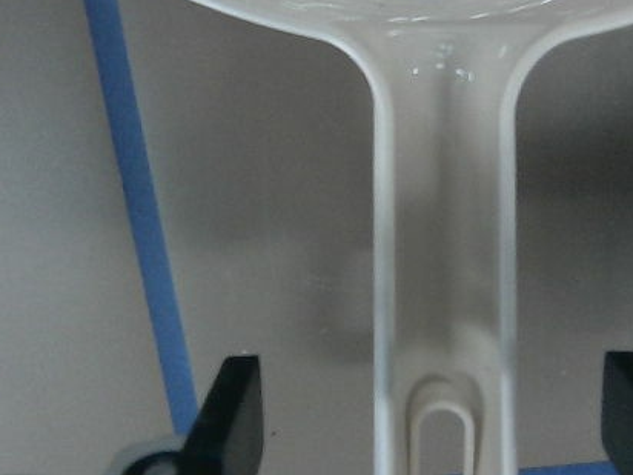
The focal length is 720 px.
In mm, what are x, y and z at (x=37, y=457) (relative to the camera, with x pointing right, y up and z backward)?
(-98, -77, -266)

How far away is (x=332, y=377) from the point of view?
249 mm

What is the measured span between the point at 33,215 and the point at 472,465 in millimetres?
161

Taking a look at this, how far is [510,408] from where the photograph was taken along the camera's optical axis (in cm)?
15.5

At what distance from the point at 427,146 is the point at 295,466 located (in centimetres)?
14.9

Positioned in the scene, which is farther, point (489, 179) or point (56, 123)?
point (56, 123)

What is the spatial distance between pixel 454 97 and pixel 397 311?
0.159 feet

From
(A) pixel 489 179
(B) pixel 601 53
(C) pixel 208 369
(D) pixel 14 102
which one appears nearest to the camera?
(A) pixel 489 179

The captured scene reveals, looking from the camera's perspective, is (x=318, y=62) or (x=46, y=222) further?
(x=46, y=222)

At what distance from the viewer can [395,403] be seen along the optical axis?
15.6 centimetres

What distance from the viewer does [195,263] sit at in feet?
0.791

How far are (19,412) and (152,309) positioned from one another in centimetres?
6.2

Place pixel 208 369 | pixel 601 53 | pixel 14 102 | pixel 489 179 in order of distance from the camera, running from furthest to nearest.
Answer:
pixel 208 369 → pixel 14 102 → pixel 601 53 → pixel 489 179

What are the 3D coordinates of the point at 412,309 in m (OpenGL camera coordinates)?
(0.021, -0.016, -0.159)

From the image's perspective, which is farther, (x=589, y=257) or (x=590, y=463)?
(x=590, y=463)

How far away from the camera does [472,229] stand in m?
0.155

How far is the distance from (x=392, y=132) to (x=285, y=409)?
131 mm

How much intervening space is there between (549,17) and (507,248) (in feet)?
0.172

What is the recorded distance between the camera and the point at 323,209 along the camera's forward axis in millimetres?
232

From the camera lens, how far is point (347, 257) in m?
0.236

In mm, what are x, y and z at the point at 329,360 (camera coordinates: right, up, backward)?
(5, -42, -247)

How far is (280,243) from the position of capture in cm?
23.7

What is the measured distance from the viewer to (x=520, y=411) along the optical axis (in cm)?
24.6
